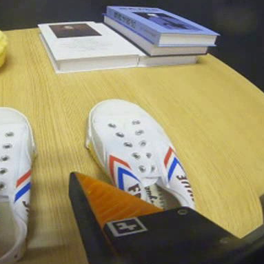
In three-dimensional space, how far apart are point x=193, y=18 and point x=64, y=2 (metres)? No need to be exact. Tell me briefly.
roughly 0.59 m
Tell which is farther away: point x=73, y=43 or point x=41, y=230. Tell me briefly.
That's point x=73, y=43.
Depth check: which is nearer the camera, point x=123, y=103 or point x=193, y=18? Tell me briefly.
Closer: point x=123, y=103
What's the distance to point x=64, y=2 from the camera position (metres)? No need to be exact. Tell me briefly.
0.62 m from the camera.
